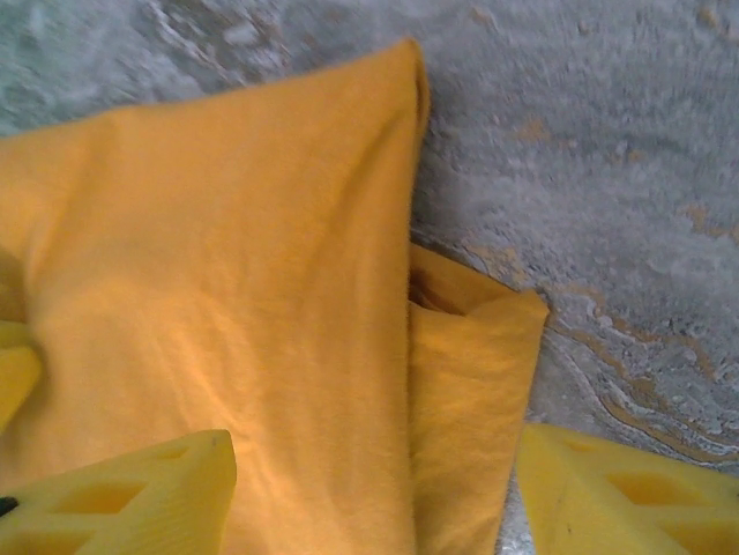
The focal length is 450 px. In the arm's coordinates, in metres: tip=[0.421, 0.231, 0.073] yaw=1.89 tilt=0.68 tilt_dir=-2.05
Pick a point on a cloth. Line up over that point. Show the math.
Cloth: at (209, 257)
Where the gripper would land: (444, 405)
Offset right in the image ≈ -0.075 m
Offset up in the image ≈ 0.045 m
Image right, in the arm's axes = (cos(yaw), sin(yaw)) = (cos(1.89), sin(1.89)) = (-0.314, 0.949)
Image up, in the arm's axes = (-sin(yaw), cos(yaw)) = (-0.949, -0.314)
Move = offset right * image right + offset up * image up = -0.075 * (-0.314, 0.949) + 0.045 * (-0.949, -0.314) = (-0.019, -0.085) m
Goal = tip + move = (0.421, 0.231) + (-0.019, -0.085) = (0.402, 0.146) m
Length of the move = sqrt((-0.019)^2 + (-0.085)^2) = 0.087 m
Lined up already (within 0.02 m)? 0.087 >= 0.02, so no
